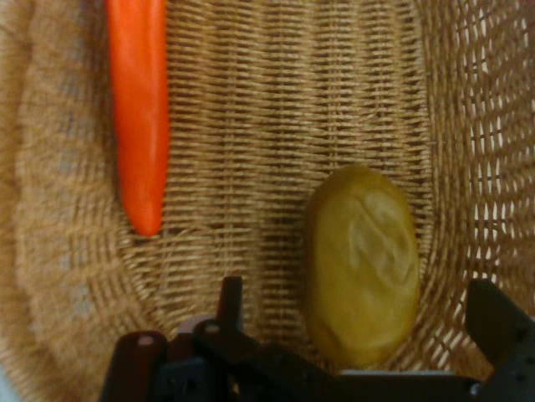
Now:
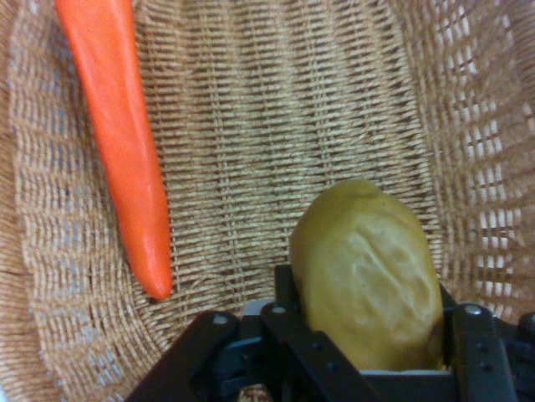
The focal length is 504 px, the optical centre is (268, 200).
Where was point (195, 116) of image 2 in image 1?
[210, 70]
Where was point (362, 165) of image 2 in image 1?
[366, 143]
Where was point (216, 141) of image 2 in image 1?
[227, 97]
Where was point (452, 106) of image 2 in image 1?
[460, 101]
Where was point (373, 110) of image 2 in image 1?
[384, 93]
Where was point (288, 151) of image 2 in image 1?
[297, 118]
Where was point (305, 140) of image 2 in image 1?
[315, 111]
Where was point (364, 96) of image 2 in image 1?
[377, 79]
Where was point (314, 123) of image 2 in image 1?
[326, 96]
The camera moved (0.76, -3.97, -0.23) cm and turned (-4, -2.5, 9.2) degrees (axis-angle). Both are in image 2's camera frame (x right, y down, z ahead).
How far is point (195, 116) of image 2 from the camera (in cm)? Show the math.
Same point in image 1: (210, 70)
Lens distortion: small
With the camera's turn undone = (210, 70) rotated by (4, 2.5, -9.2) degrees = (208, 42)
Shift in y = 42 - 116 = -74 px
Pixels from centre = 42 - 200 = -158 px
Depth = (focal length * move down - pixels from centre * move ahead) / shift = (504 * (-3.97) - (-158) * (-0.23)) / (-74) = (-2000.88 - 36.34) / (-74) = -2037.22 / (-74) = 27.5 cm
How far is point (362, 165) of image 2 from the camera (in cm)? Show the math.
Same point in image 1: (366, 143)
Lens distortion: small
With the camera's turn undone = (366, 143) rotated by (4, 2.5, -9.2) degrees = (377, 89)
Shift in y = 89 - 165 = -76 px
Pixels from centre = 89 - 200 = -111 px
Depth = (focal length * move down - pixels from centre * move ahead) / shift = (504 * (-3.97) - (-111) * (-0.23)) / (-76) = (-2000.88 - 25.53) / (-76) = -2026.41 / (-76) = 26.7 cm
